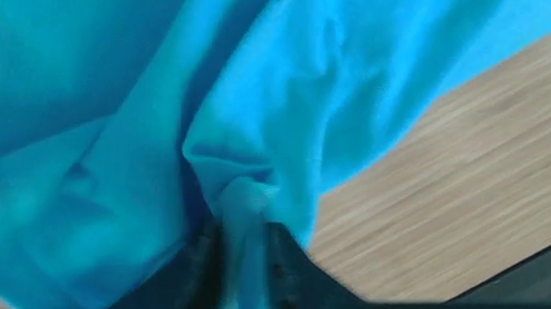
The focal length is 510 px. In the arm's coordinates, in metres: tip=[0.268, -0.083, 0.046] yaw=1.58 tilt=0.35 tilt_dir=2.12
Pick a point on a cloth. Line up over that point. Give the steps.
Cloth: pixel (102, 49)
Going straight down, the gripper lands at: (243, 227)
Error right in the picture ≈ -0.030 m
Error up in the picture ≈ 0.045 m
Picture right, in the arm's axes = (cos(yaw), sin(yaw)) = (cos(1.58), sin(1.58)) = (-0.009, 1.000)
Picture up, in the arm's axes = (-sin(yaw), cos(yaw)) = (-1.000, -0.009)
Move = error right × picture right + error up × picture up = -0.030 × (-0.009, 1.000) + 0.045 × (-1.000, -0.009) = (-0.045, -0.030) m
Goal = tip + move = (0.268, -0.083) + (-0.045, -0.030) = (0.223, -0.113) m
Distance to move = √((-0.045)² + (-0.030)²) = 0.054 m
Lined up to begin with (within 0.02 m)? 0.054 ≥ 0.02, so no
